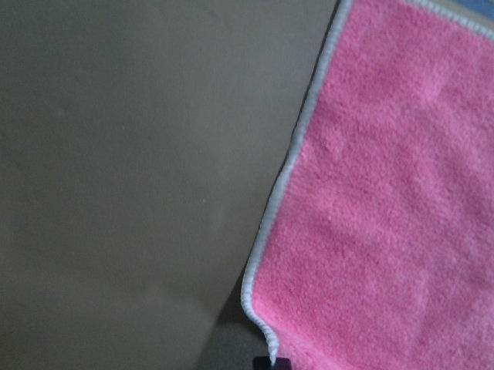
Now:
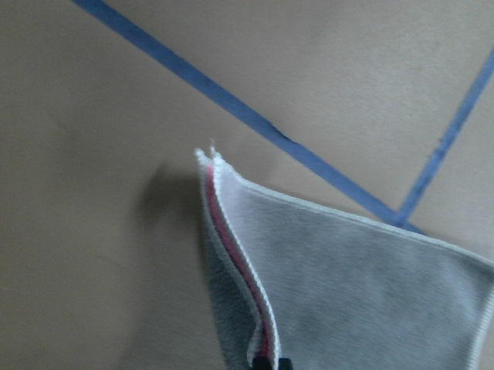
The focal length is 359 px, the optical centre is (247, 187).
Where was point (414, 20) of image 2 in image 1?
out of view
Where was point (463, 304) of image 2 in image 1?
out of view
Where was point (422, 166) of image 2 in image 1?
out of view
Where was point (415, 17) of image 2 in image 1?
out of view
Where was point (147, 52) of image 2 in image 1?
out of view
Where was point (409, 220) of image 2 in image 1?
out of view
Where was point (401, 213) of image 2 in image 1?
out of view
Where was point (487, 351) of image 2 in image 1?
out of view
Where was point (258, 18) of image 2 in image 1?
out of view
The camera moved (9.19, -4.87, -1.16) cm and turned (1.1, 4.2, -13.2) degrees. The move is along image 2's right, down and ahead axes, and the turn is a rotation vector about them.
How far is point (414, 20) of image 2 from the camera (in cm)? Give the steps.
Same point in image 1: out of view, so can't triangulate
Depth by eye ~ 24.4 cm
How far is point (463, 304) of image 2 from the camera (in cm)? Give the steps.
Same point in image 1: out of view, so can't triangulate
Depth by eye ~ 25.8 cm
